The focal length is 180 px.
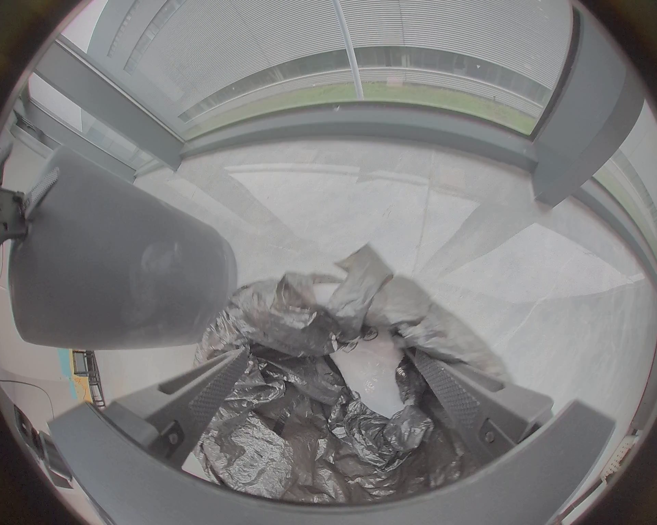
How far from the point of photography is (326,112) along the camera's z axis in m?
0.332

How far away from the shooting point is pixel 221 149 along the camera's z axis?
505 mm

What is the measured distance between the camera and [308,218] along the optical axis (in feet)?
1.084

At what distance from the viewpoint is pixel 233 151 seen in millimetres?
474

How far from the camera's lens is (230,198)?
42.5 cm

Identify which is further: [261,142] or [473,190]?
[261,142]

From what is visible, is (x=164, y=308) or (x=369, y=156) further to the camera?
(x=369, y=156)

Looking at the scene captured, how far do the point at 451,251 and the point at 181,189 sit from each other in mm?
865

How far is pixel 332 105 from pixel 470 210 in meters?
0.372

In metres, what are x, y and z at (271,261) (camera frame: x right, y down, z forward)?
(-0.106, -0.004, 0.340)

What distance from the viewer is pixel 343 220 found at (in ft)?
1.004

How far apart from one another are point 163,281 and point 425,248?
405 mm

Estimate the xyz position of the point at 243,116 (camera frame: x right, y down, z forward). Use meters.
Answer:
(-0.261, -0.468, 0.431)

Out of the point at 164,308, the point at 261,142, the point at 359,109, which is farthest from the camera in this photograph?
the point at 261,142

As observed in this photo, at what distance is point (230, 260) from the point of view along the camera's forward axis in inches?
13.85

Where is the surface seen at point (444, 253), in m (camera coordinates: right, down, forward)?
(0.182, -0.014, 0.241)

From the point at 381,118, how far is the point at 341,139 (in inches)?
3.91

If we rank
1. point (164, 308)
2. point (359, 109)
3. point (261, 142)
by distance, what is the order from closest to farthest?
point (164, 308) < point (359, 109) < point (261, 142)

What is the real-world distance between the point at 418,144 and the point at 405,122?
49 mm

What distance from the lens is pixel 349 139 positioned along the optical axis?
0.337 m

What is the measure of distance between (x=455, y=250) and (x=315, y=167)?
0.309 m

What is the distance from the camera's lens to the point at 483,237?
0.728ft
